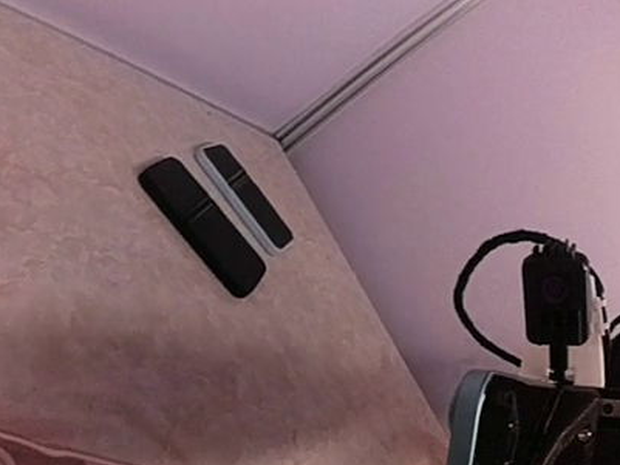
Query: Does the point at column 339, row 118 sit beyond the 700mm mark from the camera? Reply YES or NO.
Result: YES
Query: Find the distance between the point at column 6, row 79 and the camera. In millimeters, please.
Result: 397mm
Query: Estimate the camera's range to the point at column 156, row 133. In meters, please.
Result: 0.569m
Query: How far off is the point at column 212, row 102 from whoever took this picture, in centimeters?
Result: 80.8cm
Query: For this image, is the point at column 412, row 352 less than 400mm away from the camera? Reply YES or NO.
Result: NO
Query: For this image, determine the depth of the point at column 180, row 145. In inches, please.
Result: 23.5in
